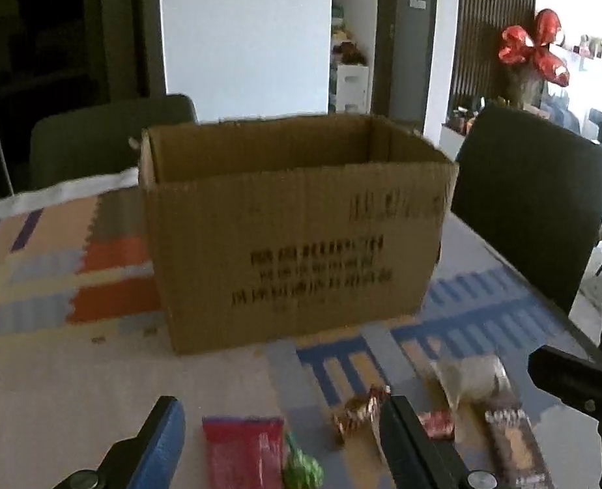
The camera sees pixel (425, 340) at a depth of thirty-four centimetres.
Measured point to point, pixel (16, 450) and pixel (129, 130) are sixty-eight centimetres apart.
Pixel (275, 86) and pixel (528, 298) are one hundred twenty-six centimetres apart.
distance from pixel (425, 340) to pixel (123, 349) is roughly twenty-seven centimetres
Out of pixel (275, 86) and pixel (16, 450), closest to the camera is pixel (16, 450).
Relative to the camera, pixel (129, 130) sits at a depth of seventy-six centimetres.
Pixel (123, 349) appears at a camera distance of thirty-two centimetres.
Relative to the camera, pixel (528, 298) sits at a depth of forty centimetres.
